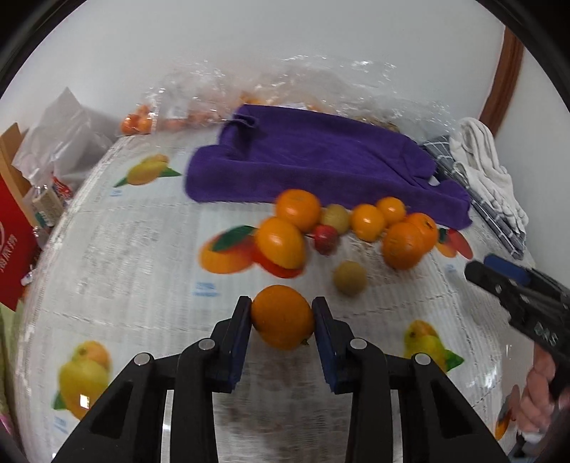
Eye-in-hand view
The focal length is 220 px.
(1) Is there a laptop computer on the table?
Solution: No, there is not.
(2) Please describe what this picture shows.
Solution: A black two-fingered gripper is at an orange fruit above a table with a patterned cloth, where other round fruits lie in front of a purple container.
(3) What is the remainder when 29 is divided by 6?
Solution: The remainder is 5.
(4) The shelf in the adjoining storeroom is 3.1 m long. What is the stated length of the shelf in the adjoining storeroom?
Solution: 3.1 m
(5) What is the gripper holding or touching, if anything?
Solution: A round orange fruit.
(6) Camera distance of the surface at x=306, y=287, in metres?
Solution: Judging by eye, the surface at x=306, y=287 is 0.157 m from the camera.
